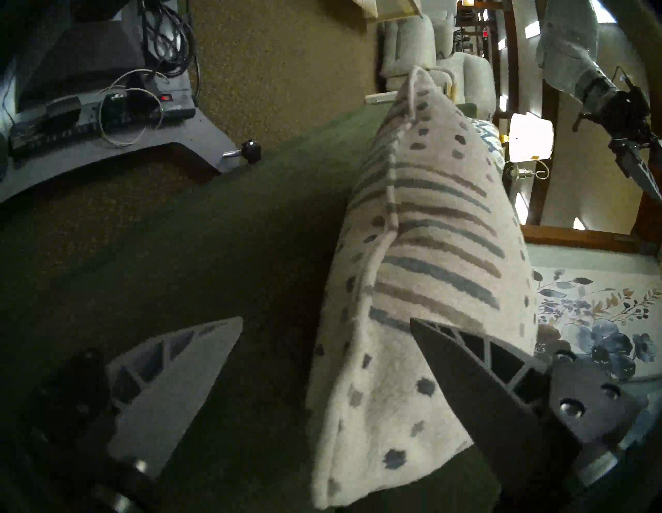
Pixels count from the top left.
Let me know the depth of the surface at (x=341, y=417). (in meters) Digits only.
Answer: 0.120
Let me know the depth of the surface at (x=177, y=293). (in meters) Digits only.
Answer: 0.217
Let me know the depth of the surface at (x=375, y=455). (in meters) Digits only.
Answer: 0.117
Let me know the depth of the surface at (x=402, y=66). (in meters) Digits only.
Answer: 1.955
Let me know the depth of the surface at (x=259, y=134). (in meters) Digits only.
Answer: 0.891
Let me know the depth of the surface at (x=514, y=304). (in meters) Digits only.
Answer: 0.186
